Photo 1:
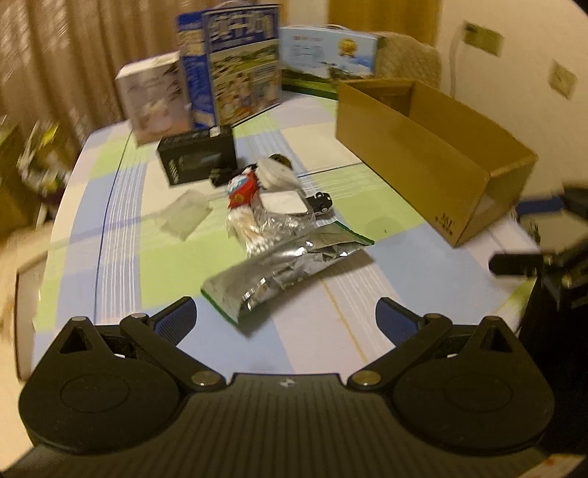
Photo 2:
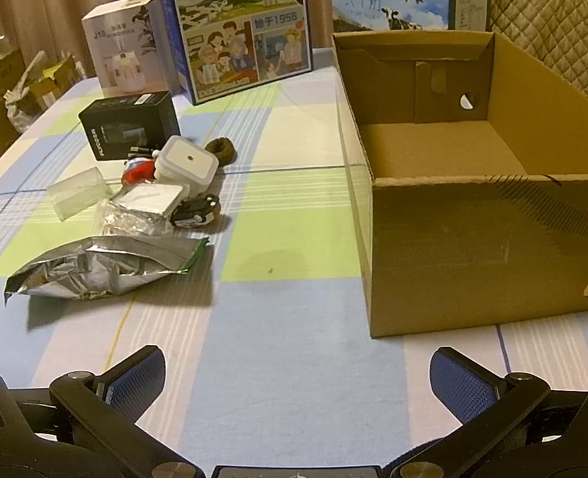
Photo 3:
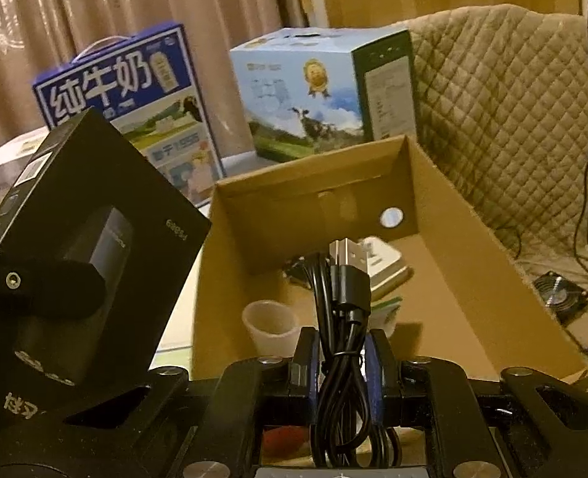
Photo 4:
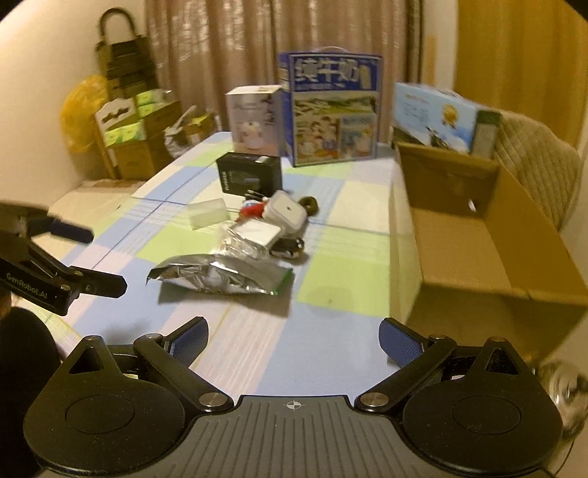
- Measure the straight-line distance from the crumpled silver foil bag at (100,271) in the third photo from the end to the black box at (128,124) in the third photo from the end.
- 25.6 cm
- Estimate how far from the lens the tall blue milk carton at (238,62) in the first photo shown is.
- 48.8 cm
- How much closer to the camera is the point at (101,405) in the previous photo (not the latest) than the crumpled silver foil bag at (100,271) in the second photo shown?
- 25.0 cm
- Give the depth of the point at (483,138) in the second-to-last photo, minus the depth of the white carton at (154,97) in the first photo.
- 28.9 cm
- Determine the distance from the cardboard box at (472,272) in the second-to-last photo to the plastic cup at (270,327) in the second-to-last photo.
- 17.8 cm
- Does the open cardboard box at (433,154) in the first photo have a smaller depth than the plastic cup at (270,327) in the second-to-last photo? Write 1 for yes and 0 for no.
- 1
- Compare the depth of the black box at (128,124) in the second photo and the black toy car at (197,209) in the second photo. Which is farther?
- the black box
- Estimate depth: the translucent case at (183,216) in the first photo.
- 39.7 cm
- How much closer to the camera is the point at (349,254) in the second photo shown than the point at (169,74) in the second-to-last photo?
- 24.0 cm
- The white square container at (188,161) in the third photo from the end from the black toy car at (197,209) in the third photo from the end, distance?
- 7.4 cm
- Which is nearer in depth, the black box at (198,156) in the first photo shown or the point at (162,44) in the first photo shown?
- the black box at (198,156) in the first photo shown
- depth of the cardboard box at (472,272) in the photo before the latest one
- 36.4 cm
